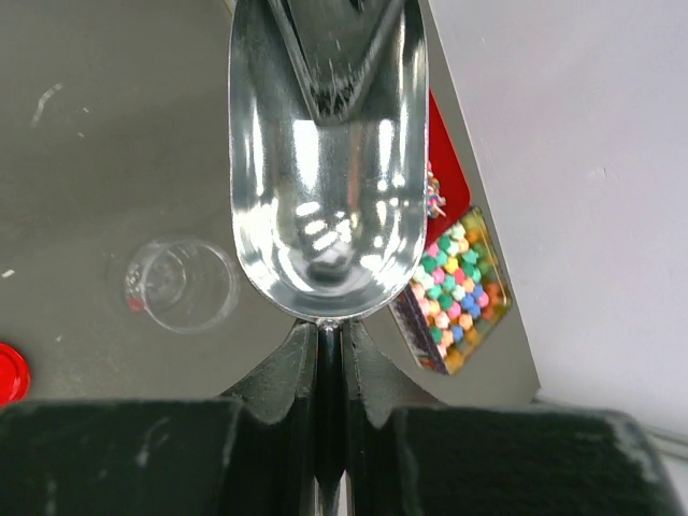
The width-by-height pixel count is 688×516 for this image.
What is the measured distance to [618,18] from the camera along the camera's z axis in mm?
448

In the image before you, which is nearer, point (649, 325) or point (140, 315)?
point (140, 315)

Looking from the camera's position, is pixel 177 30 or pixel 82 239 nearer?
pixel 82 239

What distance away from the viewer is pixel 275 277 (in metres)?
0.125

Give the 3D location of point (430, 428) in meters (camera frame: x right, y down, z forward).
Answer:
(0.007, 0.013, 0.032)

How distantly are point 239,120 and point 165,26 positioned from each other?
34.4 centimetres

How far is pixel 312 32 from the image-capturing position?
116 mm

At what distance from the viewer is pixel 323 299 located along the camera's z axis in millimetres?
125

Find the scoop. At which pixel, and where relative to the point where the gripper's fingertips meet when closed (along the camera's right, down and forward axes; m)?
(323, 161), offset (-0.002, -0.049, -0.028)

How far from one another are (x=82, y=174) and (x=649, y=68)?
57.2cm

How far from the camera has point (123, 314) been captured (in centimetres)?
36.4

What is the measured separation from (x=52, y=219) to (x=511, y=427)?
39.1cm

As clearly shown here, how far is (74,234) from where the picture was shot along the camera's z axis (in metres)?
0.343

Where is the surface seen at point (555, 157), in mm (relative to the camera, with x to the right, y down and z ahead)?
(286, -141, 565)

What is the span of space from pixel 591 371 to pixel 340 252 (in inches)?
28.11

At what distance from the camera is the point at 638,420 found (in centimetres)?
66.0

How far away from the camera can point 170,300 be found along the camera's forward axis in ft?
1.271

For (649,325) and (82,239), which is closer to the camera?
(82,239)
